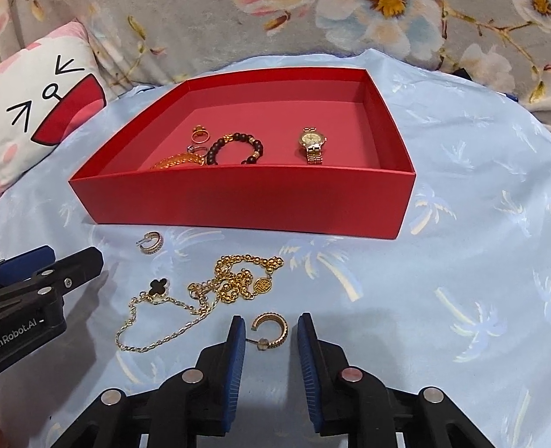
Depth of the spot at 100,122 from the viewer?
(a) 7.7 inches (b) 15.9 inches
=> b
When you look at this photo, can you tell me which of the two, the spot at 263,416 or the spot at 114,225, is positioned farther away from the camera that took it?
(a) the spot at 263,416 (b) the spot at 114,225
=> b
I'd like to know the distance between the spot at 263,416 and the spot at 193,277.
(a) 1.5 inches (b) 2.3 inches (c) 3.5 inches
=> c
